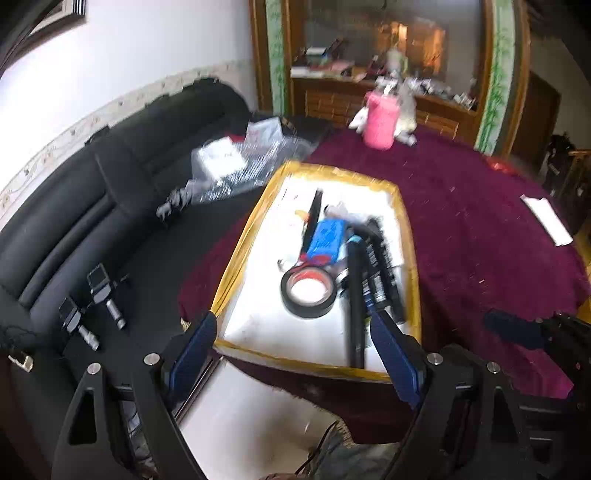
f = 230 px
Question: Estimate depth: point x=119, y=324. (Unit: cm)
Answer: 51.9 cm.

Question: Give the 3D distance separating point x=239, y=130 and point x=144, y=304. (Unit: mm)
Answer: 1042 mm.

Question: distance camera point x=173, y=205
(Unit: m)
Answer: 0.868 m.

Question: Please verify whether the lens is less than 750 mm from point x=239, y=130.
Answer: No.

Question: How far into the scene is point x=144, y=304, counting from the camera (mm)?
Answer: 602 mm.

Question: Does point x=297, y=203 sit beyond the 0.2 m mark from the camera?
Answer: Yes.

